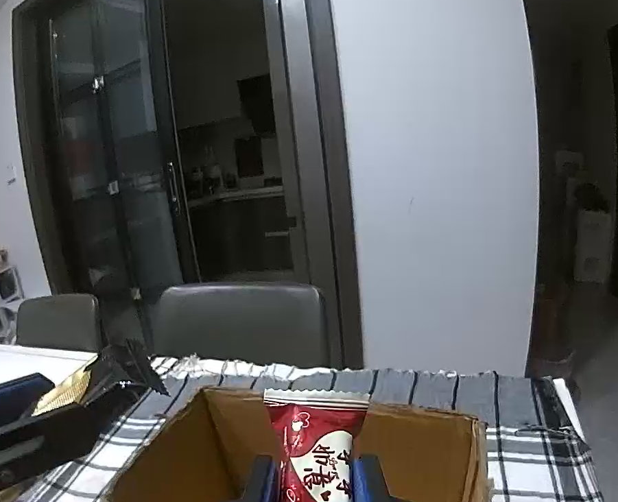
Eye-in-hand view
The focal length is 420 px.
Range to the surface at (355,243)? 139.4 cm or so.
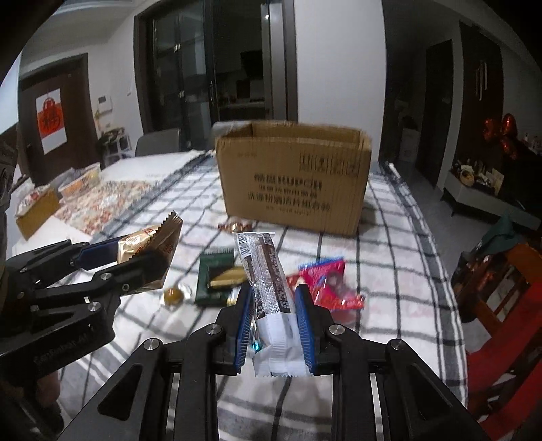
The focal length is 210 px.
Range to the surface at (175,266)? 29.1 cm or so.
